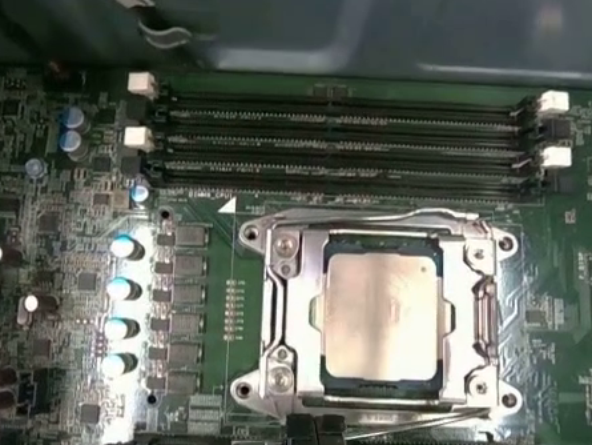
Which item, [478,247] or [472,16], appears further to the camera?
[478,247]

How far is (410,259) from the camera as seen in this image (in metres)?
0.186

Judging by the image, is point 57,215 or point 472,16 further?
point 57,215

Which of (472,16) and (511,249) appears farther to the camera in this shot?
(511,249)

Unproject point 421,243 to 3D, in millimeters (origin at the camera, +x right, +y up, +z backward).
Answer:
(45, -8, -192)

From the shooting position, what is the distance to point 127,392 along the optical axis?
0.182m

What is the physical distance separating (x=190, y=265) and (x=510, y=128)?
129mm

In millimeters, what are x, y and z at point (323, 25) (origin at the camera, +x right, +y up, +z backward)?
(9, 66, -180)

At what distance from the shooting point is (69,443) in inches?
6.99

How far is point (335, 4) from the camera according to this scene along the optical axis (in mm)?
167

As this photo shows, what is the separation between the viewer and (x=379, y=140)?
200mm

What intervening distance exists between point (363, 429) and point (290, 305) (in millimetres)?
50

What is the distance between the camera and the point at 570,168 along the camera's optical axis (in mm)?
204

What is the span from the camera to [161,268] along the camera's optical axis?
189 mm

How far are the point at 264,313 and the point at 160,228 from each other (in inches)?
1.94

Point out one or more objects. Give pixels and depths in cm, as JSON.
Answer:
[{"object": "socket", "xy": [390, 219], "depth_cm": 19.5}, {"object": "cpu cover", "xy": [286, 309], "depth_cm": 18.4}]

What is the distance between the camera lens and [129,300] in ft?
0.613

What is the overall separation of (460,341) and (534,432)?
0.043m
